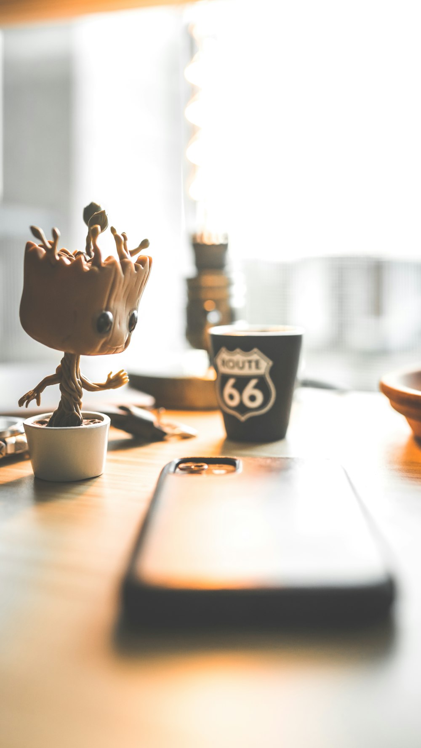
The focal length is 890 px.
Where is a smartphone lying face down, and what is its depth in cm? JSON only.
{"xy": [255, 547], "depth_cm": 26.7}
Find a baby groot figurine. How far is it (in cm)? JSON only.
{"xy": [81, 308], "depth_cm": 32.6}
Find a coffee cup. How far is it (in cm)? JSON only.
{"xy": [256, 378], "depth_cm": 41.5}
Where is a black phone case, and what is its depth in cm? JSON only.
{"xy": [250, 598], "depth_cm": 24.7}
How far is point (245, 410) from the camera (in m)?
0.423
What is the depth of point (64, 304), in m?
0.325
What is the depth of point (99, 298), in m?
0.327
